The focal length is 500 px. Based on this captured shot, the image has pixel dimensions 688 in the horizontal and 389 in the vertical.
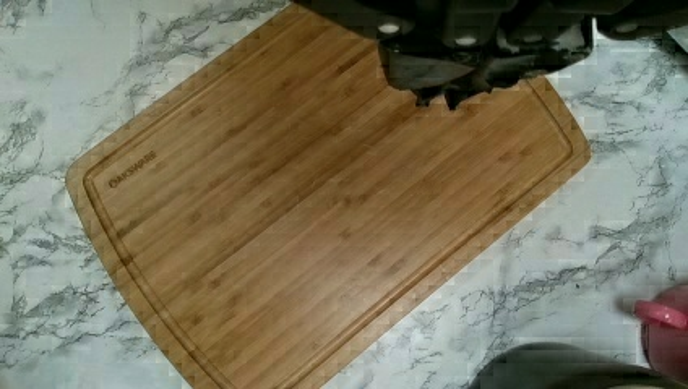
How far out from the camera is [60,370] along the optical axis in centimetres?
44.2

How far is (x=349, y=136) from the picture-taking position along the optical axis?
1.517 feet

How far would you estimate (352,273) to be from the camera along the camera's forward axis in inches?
17.37

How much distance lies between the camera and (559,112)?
0.467 metres

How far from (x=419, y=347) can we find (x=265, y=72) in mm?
290

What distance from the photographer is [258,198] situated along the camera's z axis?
17.85 inches

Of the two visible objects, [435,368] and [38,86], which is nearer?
[435,368]

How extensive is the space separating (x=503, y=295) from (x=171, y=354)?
296 mm

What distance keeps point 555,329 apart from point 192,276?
0.325 meters

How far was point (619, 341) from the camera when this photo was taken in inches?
17.46

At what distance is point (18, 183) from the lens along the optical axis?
473mm

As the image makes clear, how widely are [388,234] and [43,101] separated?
0.359 metres

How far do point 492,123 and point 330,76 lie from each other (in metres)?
0.158

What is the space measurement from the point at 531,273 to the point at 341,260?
17.2 centimetres

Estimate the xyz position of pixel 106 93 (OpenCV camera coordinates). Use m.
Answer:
(-0.239, -0.094, 0.490)

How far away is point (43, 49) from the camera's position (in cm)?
49.9

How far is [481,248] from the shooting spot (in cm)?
44.9

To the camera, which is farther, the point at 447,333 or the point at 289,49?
the point at 289,49

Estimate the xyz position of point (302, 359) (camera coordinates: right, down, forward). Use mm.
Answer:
(-42, 146, 430)

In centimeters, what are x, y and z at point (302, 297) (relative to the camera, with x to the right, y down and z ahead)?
(-4.3, 9.5, 43.8)
